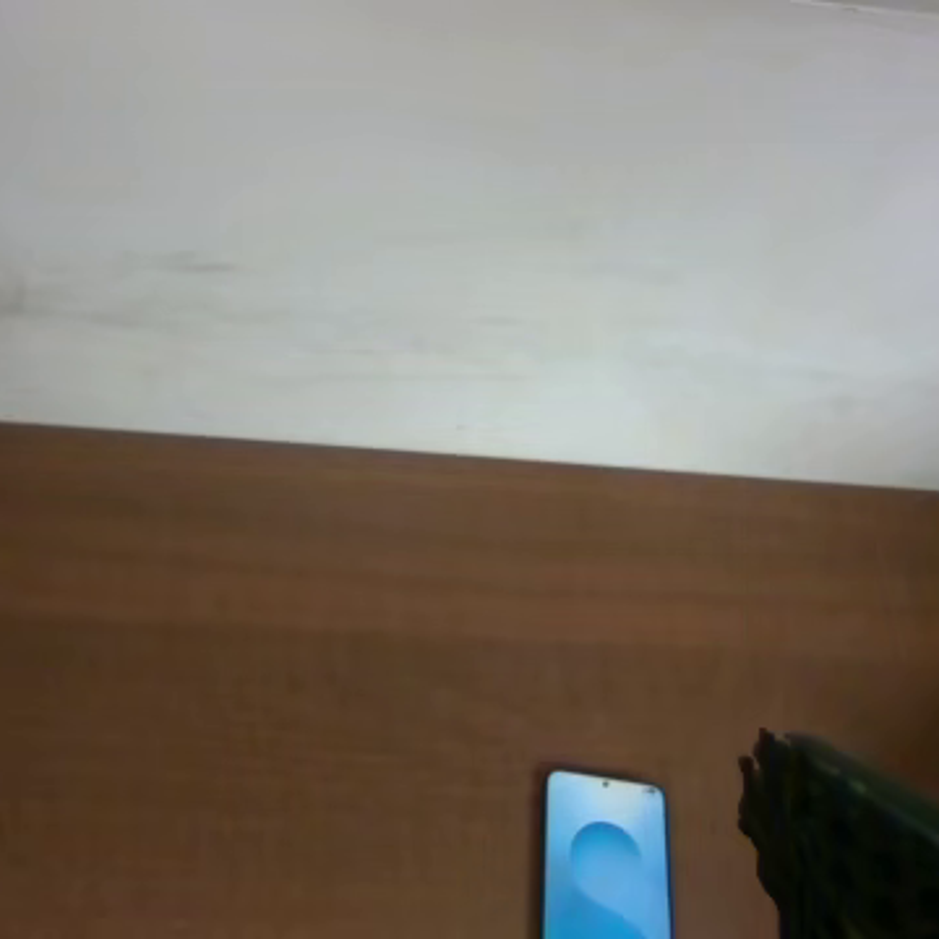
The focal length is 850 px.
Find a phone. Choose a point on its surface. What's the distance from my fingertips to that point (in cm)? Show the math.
Where the fingertips would meet: at (367, 771), depth ~ 9.5 cm
Phone: at (609, 901), depth ~ 48.5 cm
Ahead = object depth - fingertip depth = 48.5 - 9.5 = 39.0 cm
Right of the fingertips ~ 13.5 cm
Down from the fingertips ~ 21.4 cm
Straight-line distance = sqrt(ahead**2 + right**2 + down**2) = sqrt(39.0**2 + 13.5**2 + 21.4**2) = 46.5 cm
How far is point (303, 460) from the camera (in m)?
0.644
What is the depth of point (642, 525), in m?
0.646
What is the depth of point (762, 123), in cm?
41.9
